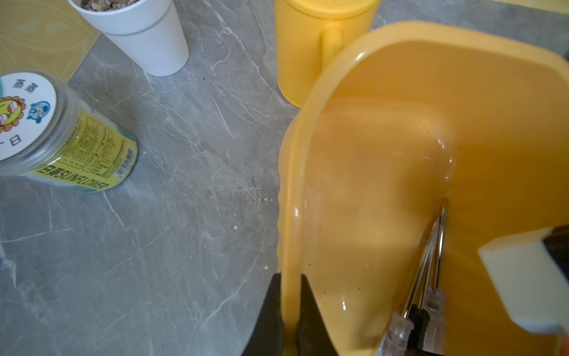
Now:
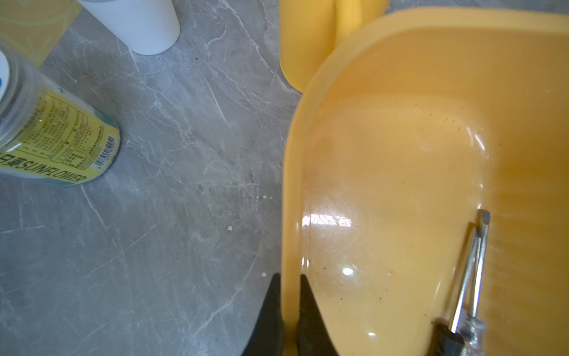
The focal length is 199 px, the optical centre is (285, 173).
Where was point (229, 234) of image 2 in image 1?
[234, 232]
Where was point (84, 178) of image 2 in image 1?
[107, 185]
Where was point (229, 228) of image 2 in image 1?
[235, 227]
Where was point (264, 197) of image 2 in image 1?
[265, 199]
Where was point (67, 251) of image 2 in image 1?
[92, 250]
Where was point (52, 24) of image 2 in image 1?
[73, 50]
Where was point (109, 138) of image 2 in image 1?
[129, 150]
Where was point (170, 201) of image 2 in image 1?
[182, 204]
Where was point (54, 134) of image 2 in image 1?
[87, 147]
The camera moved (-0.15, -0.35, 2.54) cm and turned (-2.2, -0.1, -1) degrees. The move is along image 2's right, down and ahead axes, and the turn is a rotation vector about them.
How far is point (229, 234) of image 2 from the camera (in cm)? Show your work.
Same point in image 1: (234, 232)
Lens distortion: small
With the camera's turn undone = (234, 232) rotated by (2.2, 0.1, 1) degrees = (234, 223)
Shift in y = 223 - 234 = -11 px
Pixels from centre = 223 - 173 = 50 px
Depth = (focal length * move down - pixels from centre * move ahead) / shift = (199 * (-0.35) - 50 * 2.54) / (-11) = (-69.65 - 127) / (-11) = -196.65 / (-11) = 17.9 cm
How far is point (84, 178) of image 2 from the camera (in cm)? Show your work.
Same point in image 1: (107, 185)
Lens distortion: small
With the camera's turn undone = (107, 185) rotated by (2.2, 0.1, 1) degrees = (108, 174)
Shift in x = 108 - 84 = 24 px
Pixels from centre = 108 - 285 = -177 px
Depth = (focal length * move right - pixels from centre * move ahead) / shift = (199 * (-0.15) - (-177) * 2.54) / 24 = (-29.85 - (-449.58)) / 24 = 419.73 / 24 = 17.5 cm
